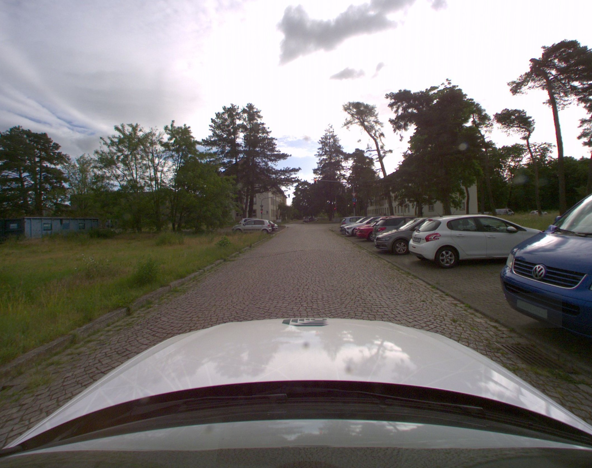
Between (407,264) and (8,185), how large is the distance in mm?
62936

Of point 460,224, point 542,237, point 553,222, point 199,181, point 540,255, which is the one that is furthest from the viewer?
point 199,181

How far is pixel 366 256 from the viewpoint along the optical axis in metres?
10.5

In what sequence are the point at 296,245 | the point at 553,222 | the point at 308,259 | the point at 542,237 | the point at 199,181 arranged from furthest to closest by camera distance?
1. the point at 199,181
2. the point at 296,245
3. the point at 308,259
4. the point at 553,222
5. the point at 542,237

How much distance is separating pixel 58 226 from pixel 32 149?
40602 mm

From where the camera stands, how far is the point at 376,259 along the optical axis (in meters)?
9.82

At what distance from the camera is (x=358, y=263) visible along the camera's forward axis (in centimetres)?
883

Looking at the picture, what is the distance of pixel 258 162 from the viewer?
167ft

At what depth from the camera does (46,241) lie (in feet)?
57.5

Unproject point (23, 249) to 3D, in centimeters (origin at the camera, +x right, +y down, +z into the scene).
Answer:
(-1462, 79, 1501)

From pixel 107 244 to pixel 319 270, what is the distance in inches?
627

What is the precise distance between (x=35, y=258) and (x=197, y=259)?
9.31m

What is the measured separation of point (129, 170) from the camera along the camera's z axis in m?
23.0

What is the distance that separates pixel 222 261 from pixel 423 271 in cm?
689

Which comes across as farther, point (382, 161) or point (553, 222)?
point (382, 161)

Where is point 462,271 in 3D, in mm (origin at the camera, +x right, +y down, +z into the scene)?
(4397, 963, 7200)

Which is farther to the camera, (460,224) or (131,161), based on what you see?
(131,161)

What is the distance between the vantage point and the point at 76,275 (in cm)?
687

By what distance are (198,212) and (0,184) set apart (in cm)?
4199

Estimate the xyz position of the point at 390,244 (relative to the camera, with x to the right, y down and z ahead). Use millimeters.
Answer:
(3724, 378, 10725)

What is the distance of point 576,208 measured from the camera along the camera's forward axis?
389cm

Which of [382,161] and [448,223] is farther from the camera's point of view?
[382,161]

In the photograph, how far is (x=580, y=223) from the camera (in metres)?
3.69
